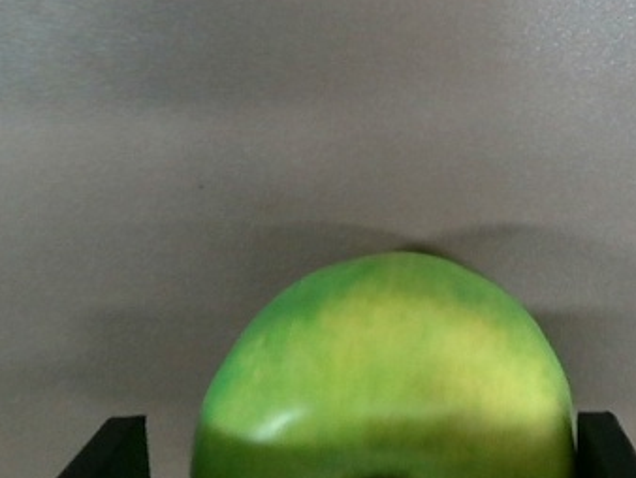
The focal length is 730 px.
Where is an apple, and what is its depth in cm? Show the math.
Pixel: (382, 441)
Edges: (196, 431), (572, 431)
Size in pixels = 572 − 196 = 376 px
Physical size ≈ 7.1 cm
Depth = focal length × physical size ÷ size in pixels = 730 × 7.1 ÷ 376 = 13.8 cm
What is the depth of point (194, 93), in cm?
18.3
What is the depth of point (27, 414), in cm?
20.5
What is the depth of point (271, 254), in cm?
18.9
